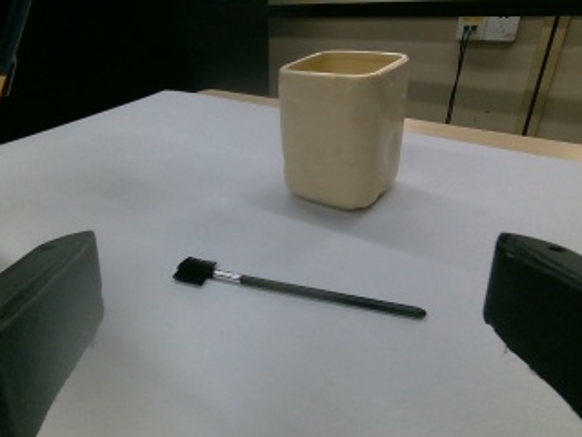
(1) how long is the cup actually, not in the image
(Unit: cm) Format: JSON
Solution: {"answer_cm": 14}
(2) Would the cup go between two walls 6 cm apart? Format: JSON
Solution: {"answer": false}
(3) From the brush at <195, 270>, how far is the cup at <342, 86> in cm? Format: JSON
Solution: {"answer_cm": 16}
